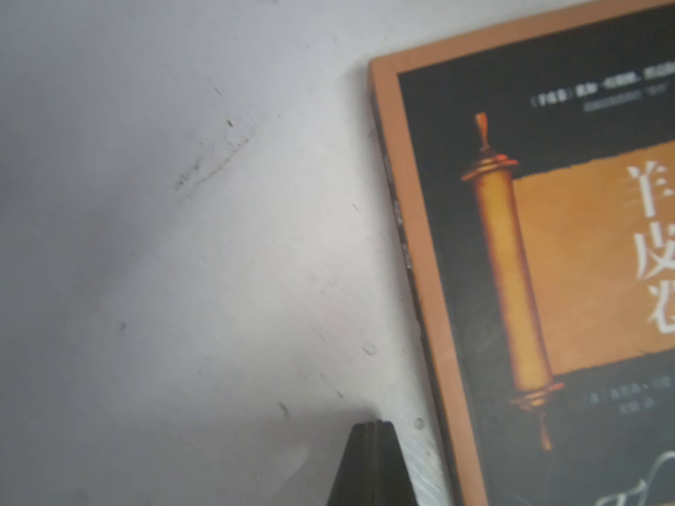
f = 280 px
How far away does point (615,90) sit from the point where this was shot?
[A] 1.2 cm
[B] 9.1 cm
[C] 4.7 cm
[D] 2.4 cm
B
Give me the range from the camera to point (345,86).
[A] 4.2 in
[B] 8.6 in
A
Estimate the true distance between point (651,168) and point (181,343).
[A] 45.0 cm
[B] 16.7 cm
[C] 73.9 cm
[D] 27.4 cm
B
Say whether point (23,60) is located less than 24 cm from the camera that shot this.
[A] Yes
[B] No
A
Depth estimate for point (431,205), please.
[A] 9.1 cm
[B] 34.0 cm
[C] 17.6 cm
A
